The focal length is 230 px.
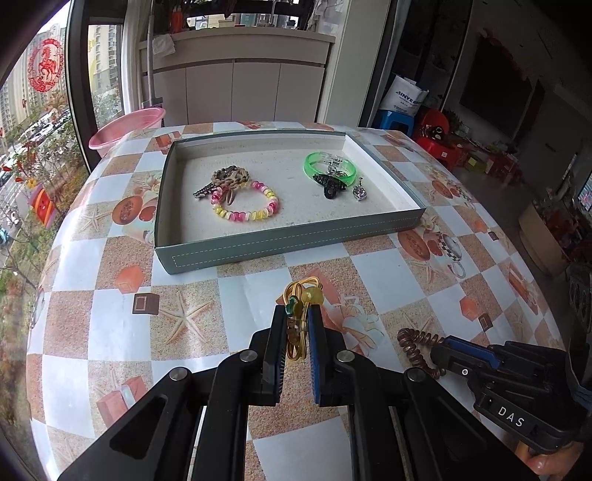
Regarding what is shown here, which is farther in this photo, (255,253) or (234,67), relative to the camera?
(234,67)

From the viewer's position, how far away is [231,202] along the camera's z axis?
0.240 m

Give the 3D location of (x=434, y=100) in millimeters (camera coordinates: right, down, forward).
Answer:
(1332, -1495, 1575)

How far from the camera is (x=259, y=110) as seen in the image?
1269 millimetres

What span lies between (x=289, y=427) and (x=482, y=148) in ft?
11.724

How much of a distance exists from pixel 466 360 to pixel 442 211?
0.266 m

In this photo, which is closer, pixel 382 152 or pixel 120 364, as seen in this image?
pixel 120 364

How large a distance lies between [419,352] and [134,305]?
0.237m

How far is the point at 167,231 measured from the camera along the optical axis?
0.190 m

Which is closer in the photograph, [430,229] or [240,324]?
[240,324]

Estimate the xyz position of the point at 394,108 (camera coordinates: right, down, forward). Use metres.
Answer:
(0.703, -1.058, 1.321)

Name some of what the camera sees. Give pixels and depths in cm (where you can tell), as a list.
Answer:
- braided beige bracelet [229, 175]
- yellow cord bracelet [298, 323]
- black hair clip [330, 184]: 26.6 cm
- small silver charm [359, 192]: 28.0 cm
- checkered orange-and-white cloth [389, 273]: 21.6 cm
- pink basin [125, 127]: 76.1 cm

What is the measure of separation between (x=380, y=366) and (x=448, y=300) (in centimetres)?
11.4

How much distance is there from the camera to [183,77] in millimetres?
915

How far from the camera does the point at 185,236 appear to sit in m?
0.205

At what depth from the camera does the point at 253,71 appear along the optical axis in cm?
103.3

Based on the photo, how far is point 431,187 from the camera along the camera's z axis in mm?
356

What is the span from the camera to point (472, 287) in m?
0.220
